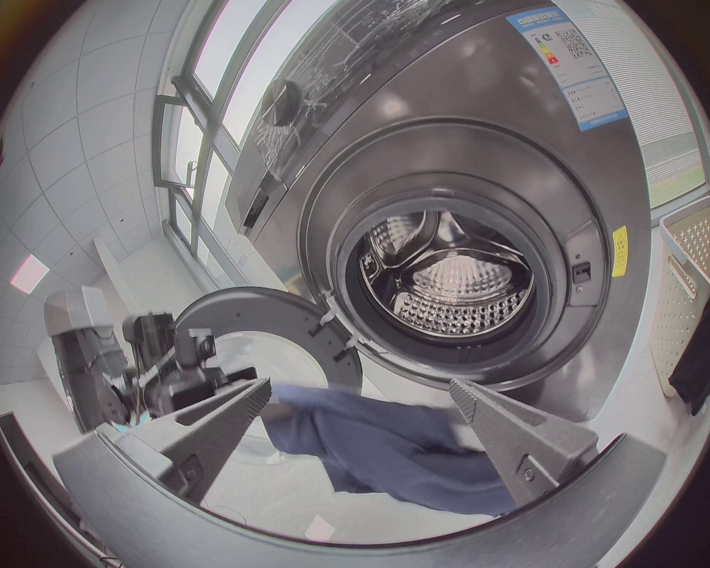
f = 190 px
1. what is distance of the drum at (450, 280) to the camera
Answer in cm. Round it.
54 cm
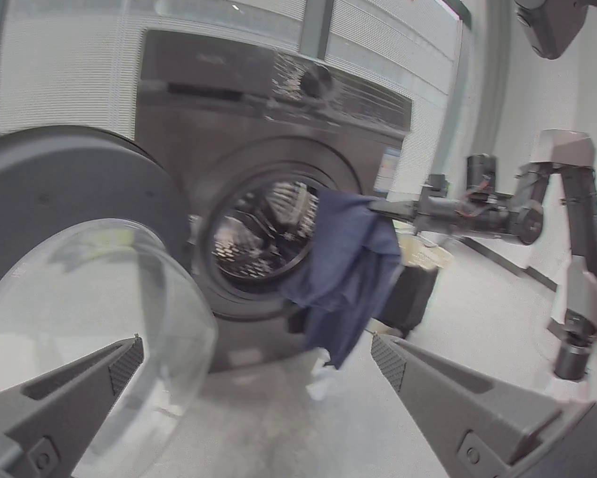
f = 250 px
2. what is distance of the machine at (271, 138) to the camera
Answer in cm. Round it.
40 cm
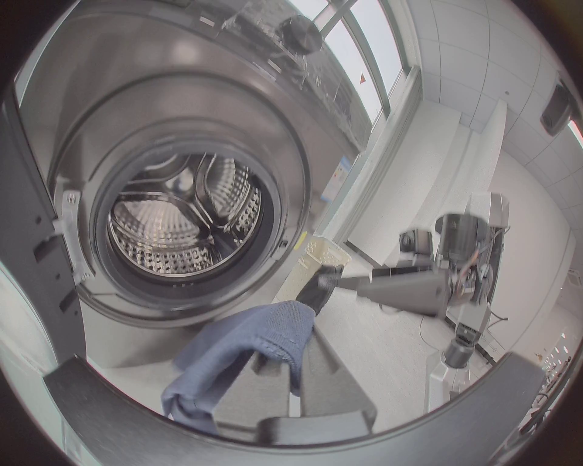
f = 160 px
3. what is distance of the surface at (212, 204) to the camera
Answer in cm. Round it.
50 cm
